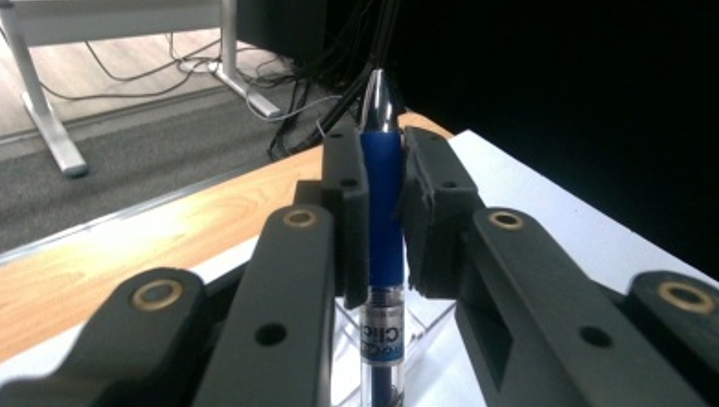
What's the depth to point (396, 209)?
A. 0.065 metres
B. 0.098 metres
B
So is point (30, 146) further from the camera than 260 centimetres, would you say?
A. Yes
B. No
B
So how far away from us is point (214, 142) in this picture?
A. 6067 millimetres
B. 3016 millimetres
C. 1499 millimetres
C
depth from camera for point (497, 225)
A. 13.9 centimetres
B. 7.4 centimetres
B
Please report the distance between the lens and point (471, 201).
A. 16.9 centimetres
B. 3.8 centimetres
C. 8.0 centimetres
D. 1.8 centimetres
C
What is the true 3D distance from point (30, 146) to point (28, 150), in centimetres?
1.8 centimetres
